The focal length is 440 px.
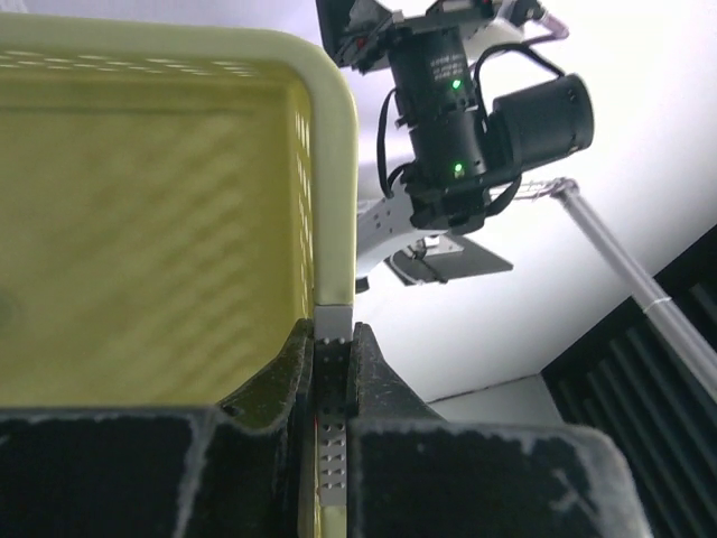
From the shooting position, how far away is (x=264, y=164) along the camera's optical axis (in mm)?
176

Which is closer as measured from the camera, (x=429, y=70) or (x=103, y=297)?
(x=103, y=297)

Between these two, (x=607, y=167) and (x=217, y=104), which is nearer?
(x=217, y=104)

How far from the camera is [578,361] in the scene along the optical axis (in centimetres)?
256.3

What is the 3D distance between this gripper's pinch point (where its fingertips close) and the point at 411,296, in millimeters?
1433

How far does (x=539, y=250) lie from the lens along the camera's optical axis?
153.5 centimetres

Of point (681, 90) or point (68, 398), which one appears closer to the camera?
point (68, 398)

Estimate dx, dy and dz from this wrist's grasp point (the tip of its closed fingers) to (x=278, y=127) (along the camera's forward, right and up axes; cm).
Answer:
(2.1, -3.2, 7.5)

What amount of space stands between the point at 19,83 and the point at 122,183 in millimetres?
47

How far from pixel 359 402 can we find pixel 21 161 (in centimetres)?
17.1

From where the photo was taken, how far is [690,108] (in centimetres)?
112.3

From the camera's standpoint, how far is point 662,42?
91.8 cm

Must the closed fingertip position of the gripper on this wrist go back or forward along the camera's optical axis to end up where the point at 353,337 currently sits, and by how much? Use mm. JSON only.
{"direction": "back", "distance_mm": 30}

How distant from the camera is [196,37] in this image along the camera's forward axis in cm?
10.7

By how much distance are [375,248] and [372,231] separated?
0.066 feet

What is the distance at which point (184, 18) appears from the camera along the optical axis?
0.541 m

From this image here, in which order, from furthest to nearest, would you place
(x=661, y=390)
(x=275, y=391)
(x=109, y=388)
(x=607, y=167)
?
(x=661, y=390) → (x=607, y=167) → (x=109, y=388) → (x=275, y=391)

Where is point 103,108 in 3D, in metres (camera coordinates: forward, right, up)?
(0.163, -0.095, 0.062)

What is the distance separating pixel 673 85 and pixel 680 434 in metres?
1.813

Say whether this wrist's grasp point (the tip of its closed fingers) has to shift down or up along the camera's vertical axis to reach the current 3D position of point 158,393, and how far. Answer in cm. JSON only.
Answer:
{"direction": "down", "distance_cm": 3.5}

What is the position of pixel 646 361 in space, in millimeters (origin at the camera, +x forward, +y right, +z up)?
(2146, 1432, -442)

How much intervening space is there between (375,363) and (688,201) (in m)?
1.870

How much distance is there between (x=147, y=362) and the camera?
18.8cm

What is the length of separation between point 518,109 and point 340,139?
262mm

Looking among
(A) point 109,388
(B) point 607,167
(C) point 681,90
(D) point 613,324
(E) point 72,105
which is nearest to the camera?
(E) point 72,105

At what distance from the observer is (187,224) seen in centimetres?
18.0

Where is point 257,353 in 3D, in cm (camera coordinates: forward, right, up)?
(19.4, -4.4, -3.6)
